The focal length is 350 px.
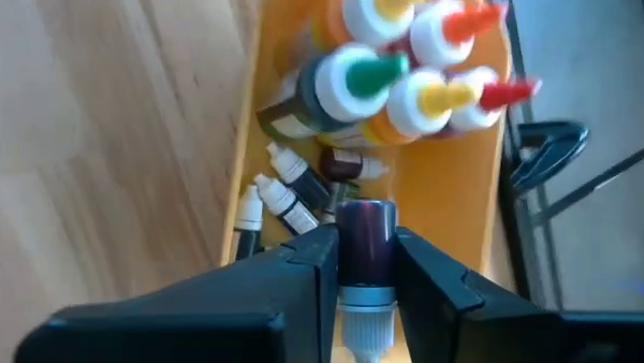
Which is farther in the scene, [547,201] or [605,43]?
[605,43]

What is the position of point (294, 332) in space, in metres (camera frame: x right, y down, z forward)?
(-0.003, 0.019, 0.044)

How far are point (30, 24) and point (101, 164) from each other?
0.230ft

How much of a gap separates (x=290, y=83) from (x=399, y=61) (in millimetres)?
63

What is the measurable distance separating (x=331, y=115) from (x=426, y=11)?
6.1cm

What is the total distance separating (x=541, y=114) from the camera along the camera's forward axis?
5.547ft

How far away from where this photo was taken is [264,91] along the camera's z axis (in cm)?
20.7

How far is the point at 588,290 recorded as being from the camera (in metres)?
2.000

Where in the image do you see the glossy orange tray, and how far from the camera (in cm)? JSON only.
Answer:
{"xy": [489, 190], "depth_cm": 19.5}

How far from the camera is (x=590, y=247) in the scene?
1.973 meters

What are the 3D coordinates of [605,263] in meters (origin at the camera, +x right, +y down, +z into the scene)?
(1.751, 0.507, 2.061)

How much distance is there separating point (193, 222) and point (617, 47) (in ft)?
8.668

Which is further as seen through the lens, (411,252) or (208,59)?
(208,59)

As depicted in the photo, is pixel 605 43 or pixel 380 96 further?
pixel 605 43

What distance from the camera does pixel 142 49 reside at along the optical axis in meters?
0.186

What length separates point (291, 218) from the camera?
217 millimetres

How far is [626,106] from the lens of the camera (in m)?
2.037

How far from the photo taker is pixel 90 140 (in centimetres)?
17.9
